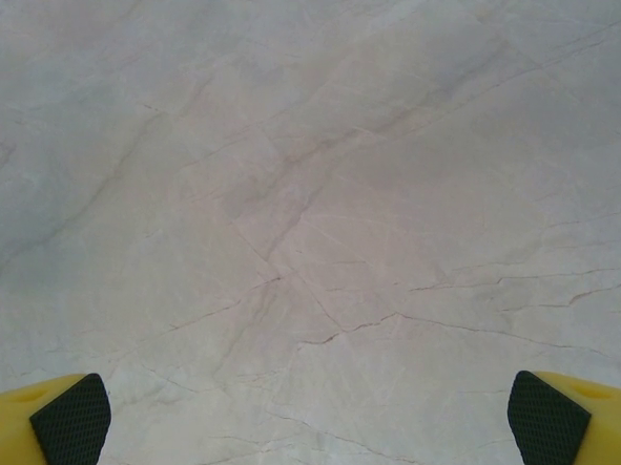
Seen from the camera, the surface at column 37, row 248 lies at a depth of 16 inches.
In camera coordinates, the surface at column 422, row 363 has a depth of 9 inches.
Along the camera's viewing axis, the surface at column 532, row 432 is 3 inches out.
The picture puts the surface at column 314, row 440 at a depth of 10 inches.
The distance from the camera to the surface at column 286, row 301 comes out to 11 inches.
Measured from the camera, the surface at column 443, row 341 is 9 inches away.
